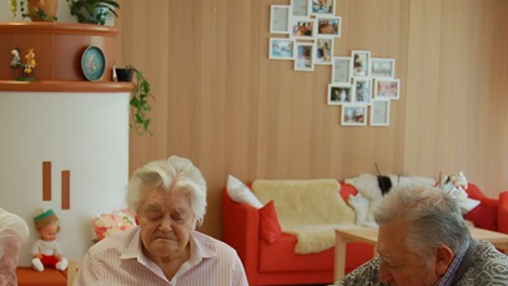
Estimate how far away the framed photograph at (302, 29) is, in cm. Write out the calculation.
Edges: (290, 27), (314, 27)
Physical size: about 19.7 cm
Apparent size = 314 - 290 = 24 px
Focal length: about 1030 px
Distance = focal length * physical size / apparent size = 1030 * 19.7 / 24 = 845.5 cm
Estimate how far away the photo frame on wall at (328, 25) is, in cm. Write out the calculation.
Edges: (316, 26), (341, 26)
Physical size: about 20.2 cm
Apparent size = 341 - 316 = 25 px
Distance = focal length * physical size / apparent size = 1030 * 20.2 / 25 = 832.2 cm
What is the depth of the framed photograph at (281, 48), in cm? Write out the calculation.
Edges: (268, 48), (294, 48)
Physical size: about 20.4 cm
Apparent size = 294 - 268 = 26 px
Distance = focal length * physical size / apparent size = 1030 * 20.4 / 26 = 808.2 cm
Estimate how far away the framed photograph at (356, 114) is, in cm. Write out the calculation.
Edges: (340, 115), (368, 115)
Physical size: about 22.9 cm
Apparent size = 368 - 340 = 28 px
Distance = focal length * physical size / apparent size = 1030 * 22.9 / 28 = 842.4 cm
